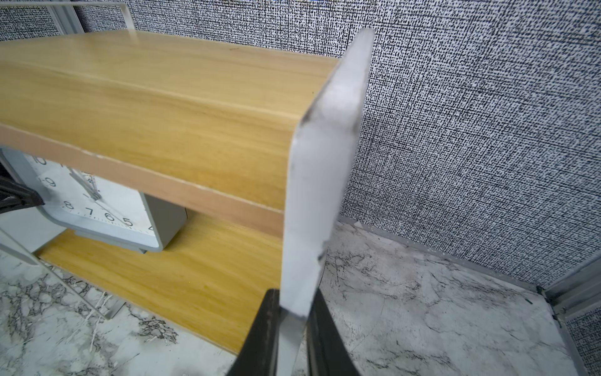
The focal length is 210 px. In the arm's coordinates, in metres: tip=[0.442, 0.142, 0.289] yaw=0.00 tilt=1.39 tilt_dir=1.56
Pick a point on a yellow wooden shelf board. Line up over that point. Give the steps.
Yellow wooden shelf board: at (203, 282)
Where the gripper would land: (294, 302)
Offset right in the image: about -0.089 m
Offset up in the image: about 0.071 m
Image right, in the arm's axes = (cos(yaw), sin(yaw)) = (cos(0.00), sin(0.00)) = (1.000, 0.000)
Image up, in the arm's axes = (-sin(yaw), cos(yaw)) = (0.000, 1.000)
Move = offset right * image right + offset up * image up = -0.089 * (1.000, 0.000) + 0.071 * (0.000, 1.000) = (-0.089, 0.071) m
Target = tip + move = (0.442, 0.142) + (-0.089, 0.071) = (0.353, 0.213) m
Distance to move = sqrt((-0.089)^2 + 0.071^2) = 0.114 m
Lined up to begin with (within 0.02 m)? 0.114 >= 0.02, so no
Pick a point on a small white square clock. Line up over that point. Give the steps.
Small white square clock: at (109, 213)
Where the gripper would land: (294, 302)
Offset right in the image: about -0.179 m
Offset up in the image: about 0.100 m
Image right, in the arm's axes = (cos(yaw), sin(yaw)) = (cos(0.00), sin(0.00)) = (1.000, 0.000)
Image up, in the arm's axes = (-sin(yaw), cos(yaw)) = (0.000, 1.000)
Move = offset right * image right + offset up * image up = -0.179 * (1.000, 0.000) + 0.100 * (0.000, 1.000) = (-0.179, 0.100) m
Target = tip + move = (0.442, 0.142) + (-0.179, 0.100) = (0.263, 0.242) m
Distance to move = sqrt((-0.179)^2 + 0.100^2) = 0.205 m
Lined up to begin with (within 0.02 m)? 0.205 >= 0.02, so no
